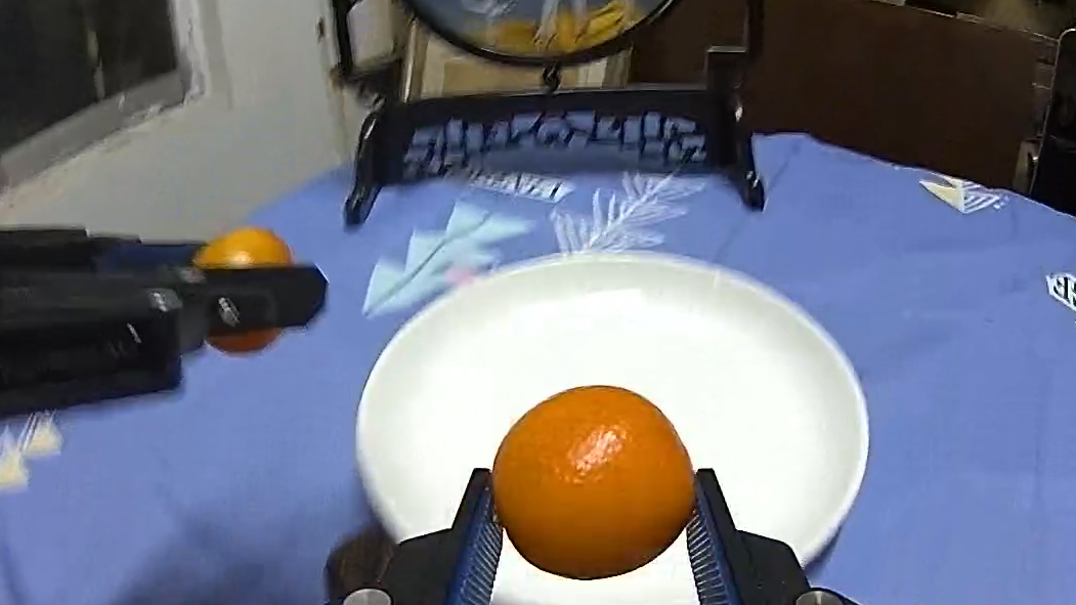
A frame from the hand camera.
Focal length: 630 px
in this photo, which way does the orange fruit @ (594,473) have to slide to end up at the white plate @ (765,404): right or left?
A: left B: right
B
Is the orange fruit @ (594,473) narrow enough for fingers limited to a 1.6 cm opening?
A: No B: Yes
A
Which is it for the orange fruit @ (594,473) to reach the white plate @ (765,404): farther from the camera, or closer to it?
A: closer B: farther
B
